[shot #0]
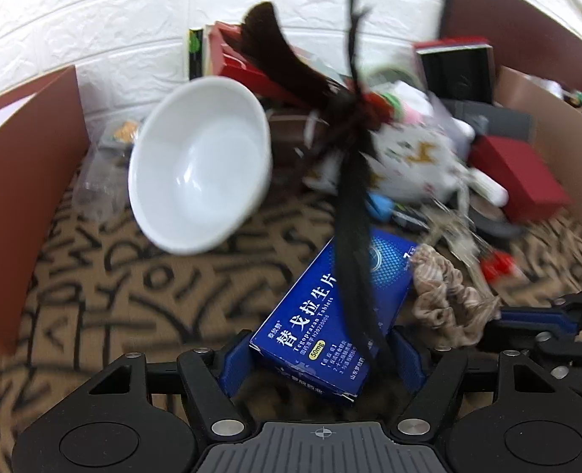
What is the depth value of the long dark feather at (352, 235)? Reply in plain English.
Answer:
The range from the camera to the long dark feather at (352, 235) is 15 cm.
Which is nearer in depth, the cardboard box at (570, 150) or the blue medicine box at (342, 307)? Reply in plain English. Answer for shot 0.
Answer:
Checking the cardboard box at (570, 150) against the blue medicine box at (342, 307), the one with less depth is the blue medicine box.
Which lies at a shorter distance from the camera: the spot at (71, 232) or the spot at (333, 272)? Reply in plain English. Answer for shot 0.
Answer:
Between the spot at (71, 232) and the spot at (333, 272), the one that comes first in depth is the spot at (333, 272).
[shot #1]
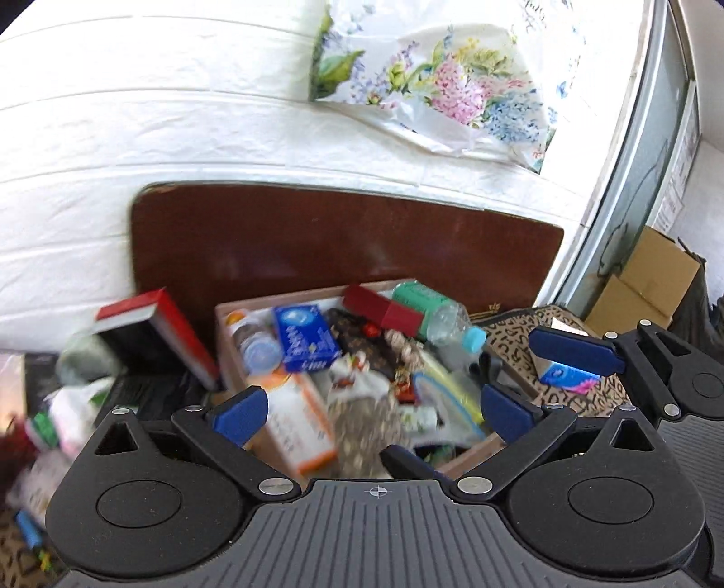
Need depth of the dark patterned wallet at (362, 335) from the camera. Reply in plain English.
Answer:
The scene depth at the dark patterned wallet at (362, 335) is 40 cm.
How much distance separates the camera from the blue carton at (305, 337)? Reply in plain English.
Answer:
The blue carton at (305, 337) is at a depth of 34 cm.
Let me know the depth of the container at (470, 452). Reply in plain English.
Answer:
Relative to the camera, the container at (470, 452) sits at a depth of 27 cm.
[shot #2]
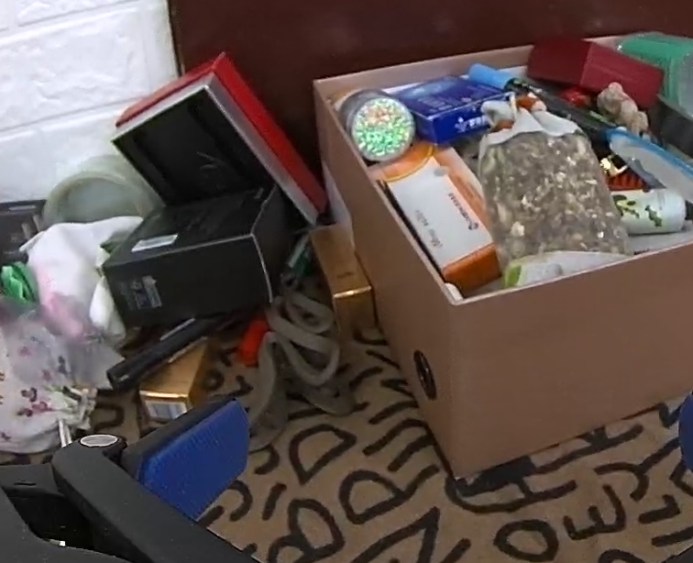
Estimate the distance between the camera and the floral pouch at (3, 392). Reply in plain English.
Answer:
In this image, the depth of the floral pouch at (3, 392) is roughly 35 cm.
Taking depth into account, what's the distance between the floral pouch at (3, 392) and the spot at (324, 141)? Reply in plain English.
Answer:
The estimated distance from the spot at (324, 141) to the floral pouch at (3, 392) is 27 cm.
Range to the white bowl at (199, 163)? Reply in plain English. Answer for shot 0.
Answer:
The camera is separated from the white bowl at (199, 163) by 23 cm.
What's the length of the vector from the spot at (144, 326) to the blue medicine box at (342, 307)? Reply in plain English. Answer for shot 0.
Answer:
The distance from the spot at (144, 326) to the blue medicine box at (342, 307) is 11 cm.
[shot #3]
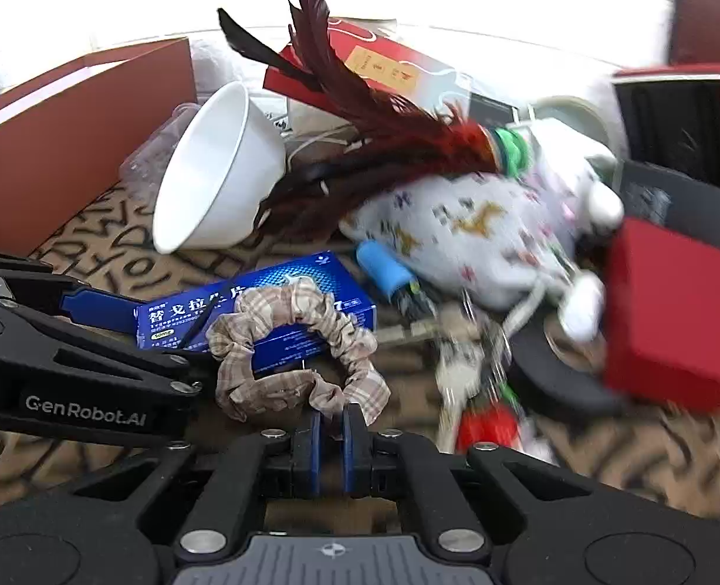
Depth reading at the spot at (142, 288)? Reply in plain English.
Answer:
The distance between the lens and the spot at (142, 288) is 25 cm.
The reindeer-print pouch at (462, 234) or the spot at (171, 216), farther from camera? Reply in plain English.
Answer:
Seen from the camera, of the reindeer-print pouch at (462, 234) and the spot at (171, 216) the further one is the spot at (171, 216).
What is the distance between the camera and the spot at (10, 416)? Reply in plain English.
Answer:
In camera coordinates, the spot at (10, 416) has a depth of 8 cm.
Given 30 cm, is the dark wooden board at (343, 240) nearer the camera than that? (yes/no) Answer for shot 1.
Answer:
no
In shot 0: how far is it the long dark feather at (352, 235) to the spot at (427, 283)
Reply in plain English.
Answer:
The long dark feather at (352, 235) and the spot at (427, 283) sit about 4 cm from each other.
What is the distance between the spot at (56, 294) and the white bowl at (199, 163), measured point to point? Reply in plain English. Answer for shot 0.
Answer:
Measured in 3D, the distance from the spot at (56, 294) to the white bowl at (199, 163) is 14 cm.
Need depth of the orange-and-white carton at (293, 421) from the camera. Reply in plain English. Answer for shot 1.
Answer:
Seen from the camera, the orange-and-white carton at (293, 421) lies at a depth of 29 cm.
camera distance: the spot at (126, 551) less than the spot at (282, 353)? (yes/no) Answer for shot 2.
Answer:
yes
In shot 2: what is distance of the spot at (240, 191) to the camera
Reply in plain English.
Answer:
The z-distance from the camera to the spot at (240, 191) is 48 cm.
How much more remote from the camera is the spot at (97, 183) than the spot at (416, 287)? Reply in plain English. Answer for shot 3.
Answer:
From the viewpoint, the spot at (97, 183) is farther than the spot at (416, 287) by approximately 11 cm.
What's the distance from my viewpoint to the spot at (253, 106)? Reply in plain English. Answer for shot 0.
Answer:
Measured from the camera, the spot at (253, 106) is 18 cm away.
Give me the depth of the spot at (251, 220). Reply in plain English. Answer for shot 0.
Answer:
Judging by eye, the spot at (251, 220) is 23 cm from the camera.
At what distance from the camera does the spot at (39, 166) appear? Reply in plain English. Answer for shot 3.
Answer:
The spot at (39, 166) appears at a camera distance of 26 cm.
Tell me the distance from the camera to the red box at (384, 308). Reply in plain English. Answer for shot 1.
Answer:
The scene depth at the red box at (384, 308) is 40 cm.
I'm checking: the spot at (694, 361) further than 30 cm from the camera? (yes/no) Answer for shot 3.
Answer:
no
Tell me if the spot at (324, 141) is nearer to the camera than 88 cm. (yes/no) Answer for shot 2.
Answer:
yes
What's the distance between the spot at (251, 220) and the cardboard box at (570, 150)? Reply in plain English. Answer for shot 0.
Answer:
The distance separating the spot at (251, 220) and the cardboard box at (570, 150) is roughly 38 cm.
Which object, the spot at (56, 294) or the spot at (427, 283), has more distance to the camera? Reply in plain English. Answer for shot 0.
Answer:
Checking the spot at (56, 294) against the spot at (427, 283), the farther from the camera turns out to be the spot at (56, 294).
